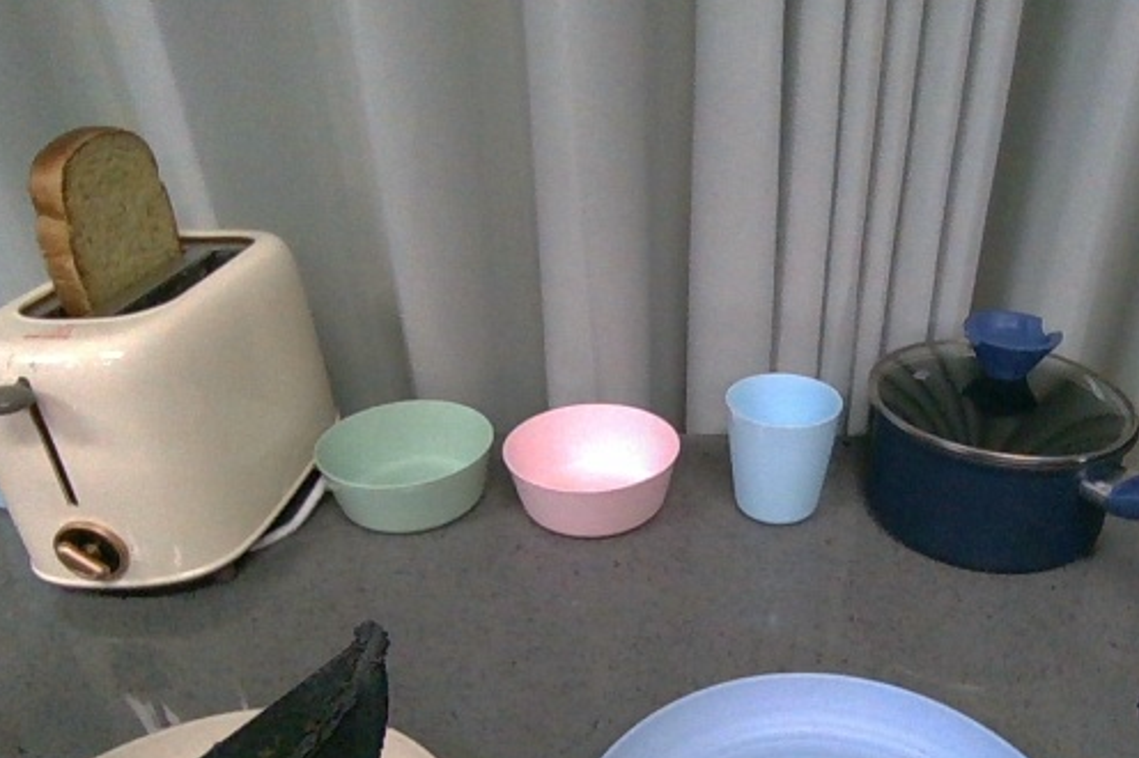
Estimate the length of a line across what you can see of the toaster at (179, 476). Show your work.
True span ≈ 15.4 cm
Edge pixels: (118, 310), (214, 571)
Apparent span = √((214 - 118)² + (571 - 310)²) = 278 px
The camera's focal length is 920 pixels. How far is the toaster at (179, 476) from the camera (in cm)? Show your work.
Distance = focal length · true span / apparent span = 920 · 15.4 / 278 = 51.0 cm
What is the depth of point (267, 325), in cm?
58.0
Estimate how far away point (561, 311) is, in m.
0.65
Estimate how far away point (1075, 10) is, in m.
0.58
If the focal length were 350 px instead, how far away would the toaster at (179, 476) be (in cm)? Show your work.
Distance = focal length · true span / apparent span = 350 · 15.4 / 278 = 19.4 cm
